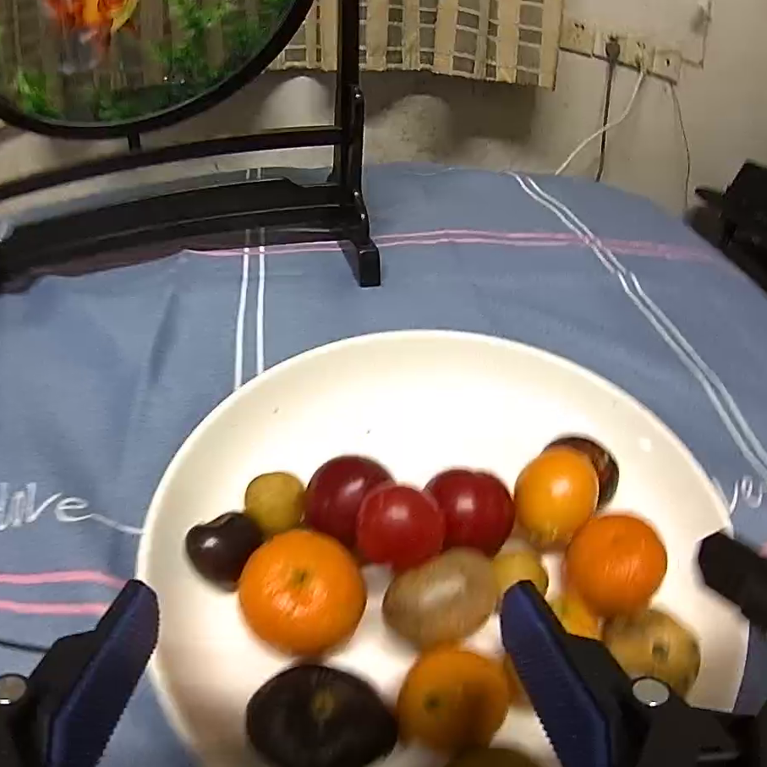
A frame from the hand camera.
To tow the fuzzy brown kiwi at column 438, row 595 farther from the dimpled orange tangerine at column 303, row 591, which way should the robot drag it, left or right? right
Measuring horizontal pixel position from the image's left edge, is the fuzzy brown kiwi at column 438, row 595 nearer to that edge than the dimpled orange tangerine at column 303, row 591? no
